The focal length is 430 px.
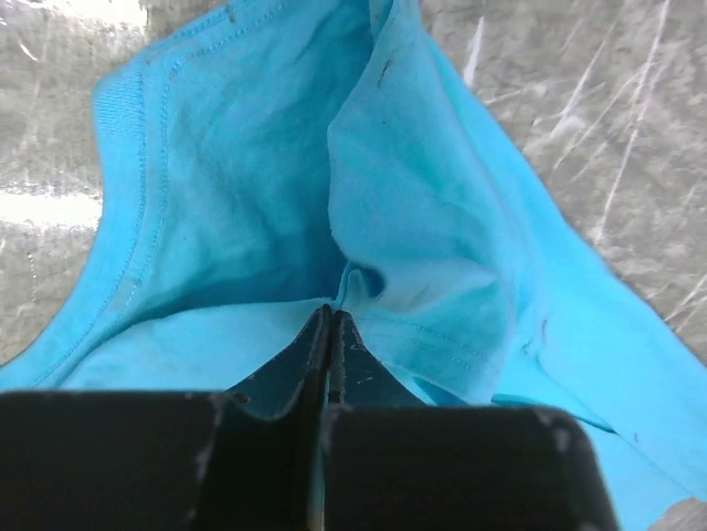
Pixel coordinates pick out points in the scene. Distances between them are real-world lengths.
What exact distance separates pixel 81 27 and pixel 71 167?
47 mm

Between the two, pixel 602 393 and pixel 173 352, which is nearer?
pixel 173 352

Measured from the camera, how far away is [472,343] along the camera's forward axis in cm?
19.2

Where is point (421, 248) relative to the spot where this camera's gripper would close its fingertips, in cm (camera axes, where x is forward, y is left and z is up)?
(3.4, -3.5, 2.6)

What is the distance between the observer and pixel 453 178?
18.0 cm

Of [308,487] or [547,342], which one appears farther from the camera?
[547,342]

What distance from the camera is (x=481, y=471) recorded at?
0.030 metres

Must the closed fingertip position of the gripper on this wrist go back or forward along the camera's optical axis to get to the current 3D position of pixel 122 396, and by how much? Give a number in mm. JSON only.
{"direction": "back", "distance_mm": 115}

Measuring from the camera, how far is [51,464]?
0.101 ft

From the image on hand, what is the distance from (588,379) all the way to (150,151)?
0.312m

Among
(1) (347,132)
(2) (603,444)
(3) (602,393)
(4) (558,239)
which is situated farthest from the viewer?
(2) (603,444)

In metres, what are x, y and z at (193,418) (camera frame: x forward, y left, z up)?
(0.033, 0.012, -0.011)

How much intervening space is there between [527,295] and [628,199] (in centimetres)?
8.6

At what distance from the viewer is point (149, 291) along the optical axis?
18.0cm

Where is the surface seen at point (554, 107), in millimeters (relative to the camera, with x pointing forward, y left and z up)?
(205, -97, 77)

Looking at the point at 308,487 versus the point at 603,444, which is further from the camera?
the point at 603,444

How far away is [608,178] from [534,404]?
0.159 metres

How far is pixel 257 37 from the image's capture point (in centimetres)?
15.3

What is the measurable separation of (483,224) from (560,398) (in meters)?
0.196

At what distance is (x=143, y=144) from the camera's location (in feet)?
0.512

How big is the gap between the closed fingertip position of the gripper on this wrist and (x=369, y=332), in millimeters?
36

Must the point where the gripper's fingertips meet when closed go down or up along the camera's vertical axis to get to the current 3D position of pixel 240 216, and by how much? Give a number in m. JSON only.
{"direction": "up", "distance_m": 0.039}

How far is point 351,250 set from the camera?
0.594 feet

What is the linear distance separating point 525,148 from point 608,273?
0.104 m

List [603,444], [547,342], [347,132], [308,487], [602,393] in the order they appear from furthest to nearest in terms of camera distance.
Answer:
1. [603,444]
2. [602,393]
3. [547,342]
4. [347,132]
5. [308,487]

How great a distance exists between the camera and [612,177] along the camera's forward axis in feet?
0.779

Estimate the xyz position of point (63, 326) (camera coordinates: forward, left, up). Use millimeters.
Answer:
(177, 119, -24)
